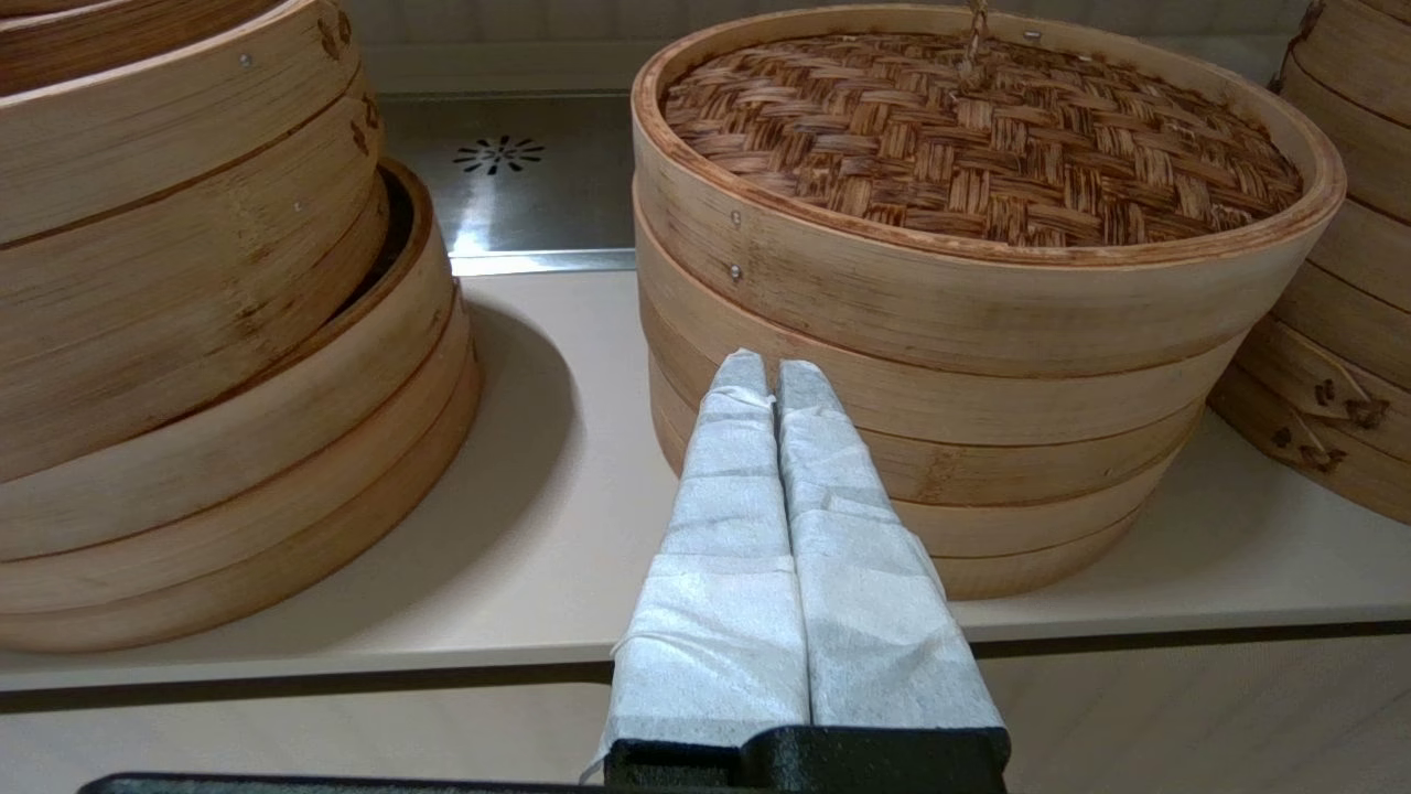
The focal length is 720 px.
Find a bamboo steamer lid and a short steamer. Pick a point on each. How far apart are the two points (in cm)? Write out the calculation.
Bamboo steamer lid: pixel (976, 137), depth ≈ 26.2 cm
Short steamer: pixel (948, 441), depth ≈ 25.8 cm
Gap in the image plane ≈ 11.3 cm
Depth gap = 26.2 - 25.8 = 0.4 cm
Total distance = sqrt(gap in the image plane^2 + depth gap^2) = sqrt(11.3^2 + 0.4^2) = 11.3 cm
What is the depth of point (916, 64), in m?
0.31
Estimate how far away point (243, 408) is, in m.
0.26
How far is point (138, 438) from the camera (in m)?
0.24
